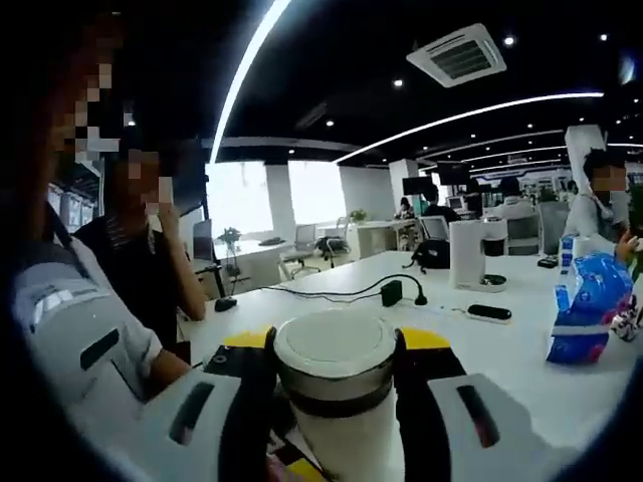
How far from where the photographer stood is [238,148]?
449.9 centimetres

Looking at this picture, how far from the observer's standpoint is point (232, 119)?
3116 millimetres

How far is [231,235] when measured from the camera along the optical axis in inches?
120.40

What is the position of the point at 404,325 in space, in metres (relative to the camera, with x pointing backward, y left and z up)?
(-0.460, -0.172, -0.219)

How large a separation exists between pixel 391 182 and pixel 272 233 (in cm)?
394.6

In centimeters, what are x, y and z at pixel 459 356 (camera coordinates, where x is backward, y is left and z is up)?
(-29.2, -23.4, -22.5)

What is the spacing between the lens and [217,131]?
111.55 inches

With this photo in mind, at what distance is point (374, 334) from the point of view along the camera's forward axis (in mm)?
89

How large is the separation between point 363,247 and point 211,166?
3.883 m

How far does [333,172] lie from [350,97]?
2.964 metres

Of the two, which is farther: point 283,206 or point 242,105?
point 283,206

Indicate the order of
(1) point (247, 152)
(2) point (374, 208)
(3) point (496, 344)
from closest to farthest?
(3) point (496, 344) → (1) point (247, 152) → (2) point (374, 208)

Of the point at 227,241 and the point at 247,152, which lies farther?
the point at 247,152

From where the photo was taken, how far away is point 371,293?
702 millimetres

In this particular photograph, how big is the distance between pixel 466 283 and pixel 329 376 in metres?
0.683

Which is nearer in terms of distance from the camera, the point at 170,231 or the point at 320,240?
the point at 170,231

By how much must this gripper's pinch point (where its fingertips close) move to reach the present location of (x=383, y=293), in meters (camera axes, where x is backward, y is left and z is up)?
(-0.451, -0.132, -0.111)

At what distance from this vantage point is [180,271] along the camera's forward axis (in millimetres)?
529

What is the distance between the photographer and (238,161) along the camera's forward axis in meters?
4.565

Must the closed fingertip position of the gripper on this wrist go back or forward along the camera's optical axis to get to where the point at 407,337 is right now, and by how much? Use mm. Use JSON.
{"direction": "back", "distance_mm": 41}

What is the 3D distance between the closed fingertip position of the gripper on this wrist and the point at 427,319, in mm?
427

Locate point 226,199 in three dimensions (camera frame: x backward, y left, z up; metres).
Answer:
(-4.348, 2.430, 0.823)

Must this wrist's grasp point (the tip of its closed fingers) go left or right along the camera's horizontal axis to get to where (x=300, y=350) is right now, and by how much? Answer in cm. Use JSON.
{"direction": "left", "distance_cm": 2.5}

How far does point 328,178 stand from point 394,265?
16.953 feet

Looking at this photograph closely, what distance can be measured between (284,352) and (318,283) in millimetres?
843

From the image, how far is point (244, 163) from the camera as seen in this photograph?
467.7 centimetres

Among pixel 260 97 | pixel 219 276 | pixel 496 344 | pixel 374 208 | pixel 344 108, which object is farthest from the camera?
pixel 374 208
